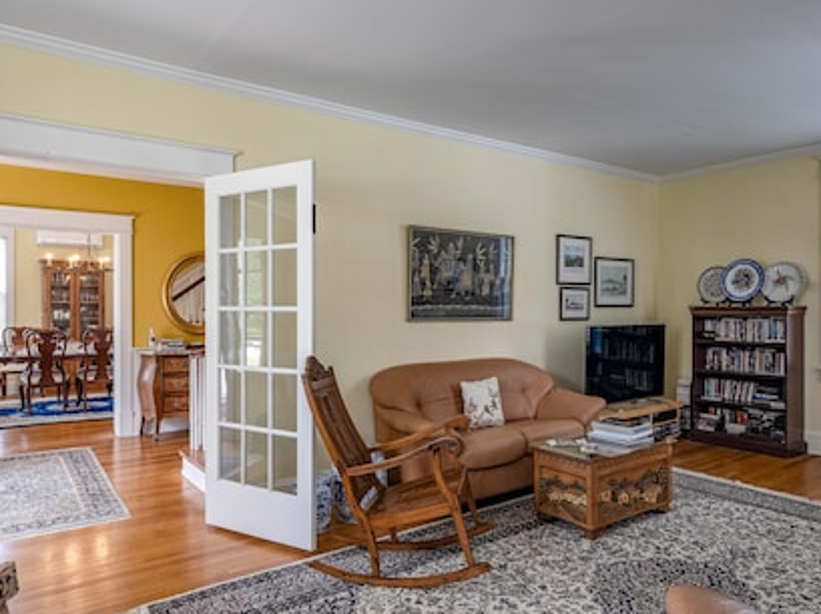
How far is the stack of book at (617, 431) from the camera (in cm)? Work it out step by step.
Edge pixels: (587, 432), (656, 436)
Real size ≈ 40.6 cm
Size in the image = √((656 − 587)² + (436 − 432)²) = 69 px
Focal length ≈ 590 px
Distance from the camera = focal length × real size ÷ size in the image = 590 × 40.6 ÷ 69 = 347.2 cm
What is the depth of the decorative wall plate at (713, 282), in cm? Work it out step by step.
Edge pixels: (712, 265), (712, 304)
Real size ≈ 38.2 cm
Size in the image = 304 − 265 = 39 px
Distance from the camera = focal length × real size ÷ size in the image = 590 × 38.2 ÷ 39 = 577.9 cm
